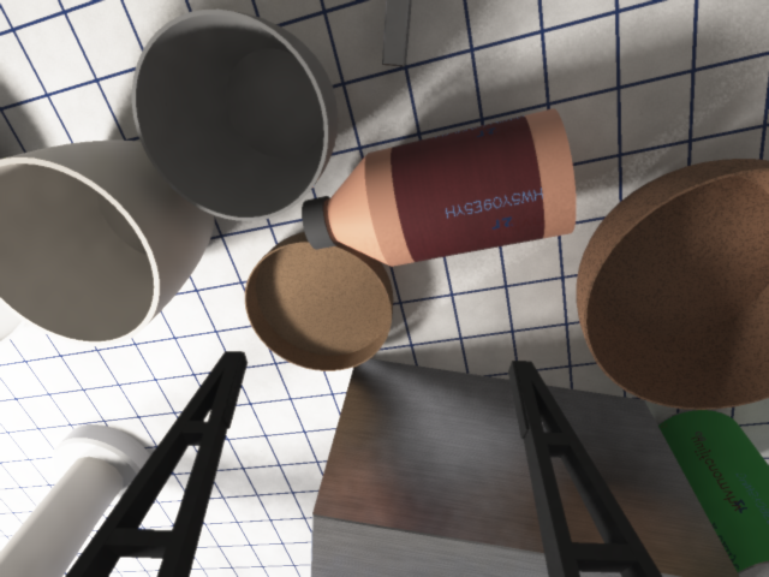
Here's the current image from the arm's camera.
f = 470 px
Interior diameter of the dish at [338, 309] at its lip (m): 0.10m
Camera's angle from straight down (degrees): 29°
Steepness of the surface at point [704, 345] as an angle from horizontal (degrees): 61°
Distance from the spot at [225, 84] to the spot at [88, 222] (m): 0.14m
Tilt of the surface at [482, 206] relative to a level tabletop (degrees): 3°
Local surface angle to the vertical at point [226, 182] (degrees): 10°
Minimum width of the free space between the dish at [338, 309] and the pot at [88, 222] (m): 0.03m
